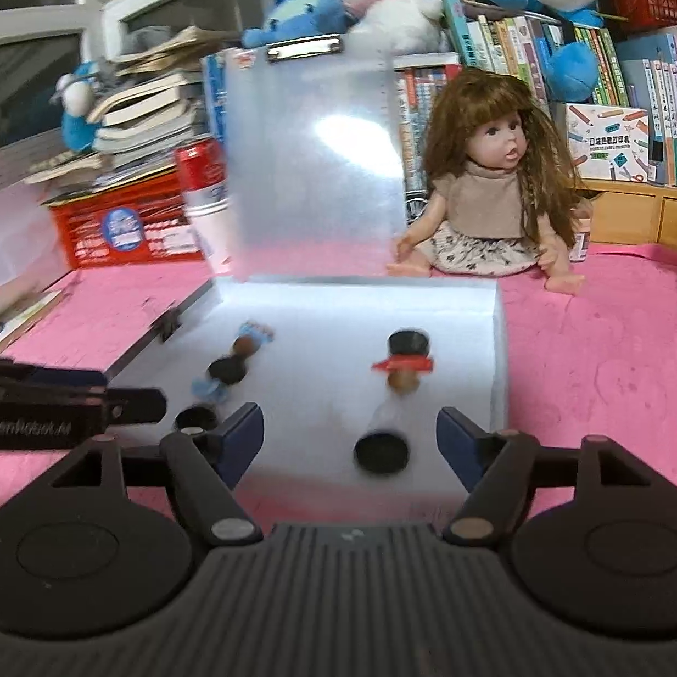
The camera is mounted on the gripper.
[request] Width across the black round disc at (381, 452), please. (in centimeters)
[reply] 3.4
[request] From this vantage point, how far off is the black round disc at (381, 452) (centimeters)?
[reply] 23.9
